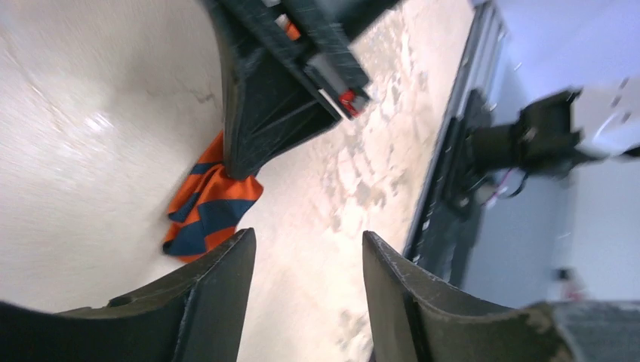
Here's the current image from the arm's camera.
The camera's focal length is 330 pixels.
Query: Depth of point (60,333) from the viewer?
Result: ~1.7 inches
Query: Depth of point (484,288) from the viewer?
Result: ~18.8 inches
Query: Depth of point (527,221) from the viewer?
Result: ~24.2 inches
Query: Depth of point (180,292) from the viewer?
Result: ~3.1 inches
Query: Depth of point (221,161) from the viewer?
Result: ~8.4 inches
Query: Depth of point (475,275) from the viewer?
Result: ~18.1 inches
